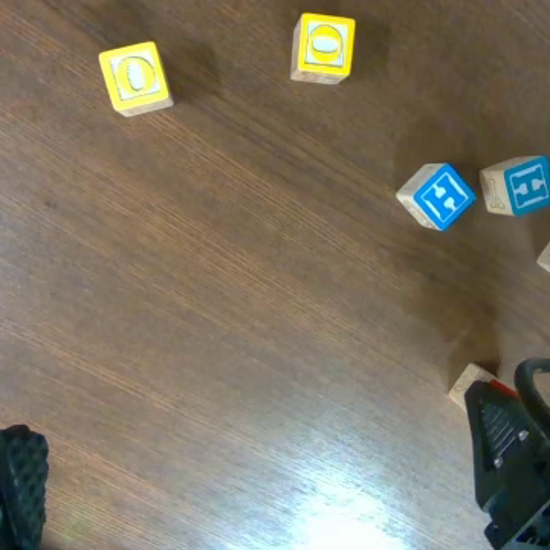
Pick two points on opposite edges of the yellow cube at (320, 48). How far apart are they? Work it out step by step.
True size ≈ 3.2 cm
Opposite edges: (294, 46), (351, 52)
Apparent size = √((351 − 294)² + (52 − 46)²) = 57 px
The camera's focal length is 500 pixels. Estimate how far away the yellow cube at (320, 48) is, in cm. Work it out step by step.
Depth = focal length × true size ÷ apparent size = 500 × 3.2 ÷ 57 = 28.1 cm
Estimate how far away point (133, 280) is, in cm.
31.4
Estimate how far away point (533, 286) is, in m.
0.352
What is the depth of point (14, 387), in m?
0.317
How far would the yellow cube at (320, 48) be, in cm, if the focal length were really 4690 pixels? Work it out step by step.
Depth = focal length × true size ÷ apparent size = 4690 × 3.2 ÷ 57 = 263.3 cm
